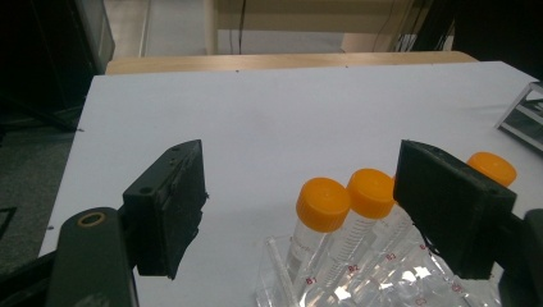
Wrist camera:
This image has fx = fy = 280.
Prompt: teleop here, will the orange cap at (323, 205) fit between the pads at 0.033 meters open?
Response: Yes.

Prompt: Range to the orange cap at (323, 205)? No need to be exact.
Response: About 0.11 meters.

